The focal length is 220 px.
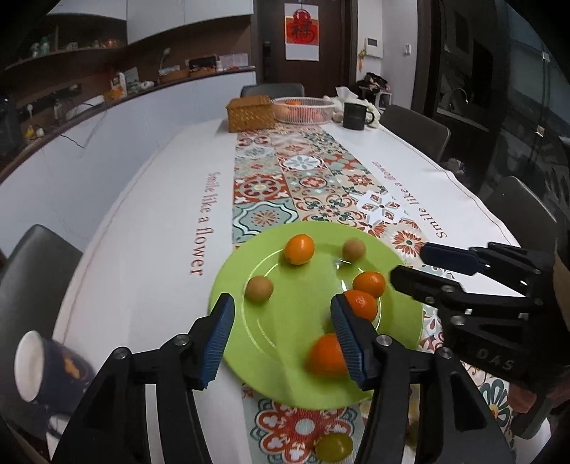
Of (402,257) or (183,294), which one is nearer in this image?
(183,294)

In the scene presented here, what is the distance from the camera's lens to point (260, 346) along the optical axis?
18.0cm

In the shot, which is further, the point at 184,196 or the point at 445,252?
the point at 184,196

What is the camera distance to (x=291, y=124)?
0.707m

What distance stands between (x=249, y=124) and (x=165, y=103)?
1.256 meters

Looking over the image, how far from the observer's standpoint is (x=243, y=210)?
0.339 m

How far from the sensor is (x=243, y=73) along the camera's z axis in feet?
4.210

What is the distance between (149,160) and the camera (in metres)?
0.558

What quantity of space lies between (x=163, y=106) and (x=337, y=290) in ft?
6.084

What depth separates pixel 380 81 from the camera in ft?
4.800

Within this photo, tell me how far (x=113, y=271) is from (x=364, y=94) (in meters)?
2.207

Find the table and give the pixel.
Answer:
(143, 214)

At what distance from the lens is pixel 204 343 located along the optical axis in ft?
0.264

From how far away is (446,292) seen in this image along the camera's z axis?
0.089 m

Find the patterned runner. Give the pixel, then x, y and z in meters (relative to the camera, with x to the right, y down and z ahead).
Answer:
(303, 171), at (0.042, -0.143, 0.428)

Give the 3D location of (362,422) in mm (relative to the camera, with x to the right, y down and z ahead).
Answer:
(68, 154, 131)

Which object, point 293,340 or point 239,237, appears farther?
point 239,237

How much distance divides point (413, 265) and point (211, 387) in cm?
27.4

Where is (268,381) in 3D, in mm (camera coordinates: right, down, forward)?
(-12, 111, 151)
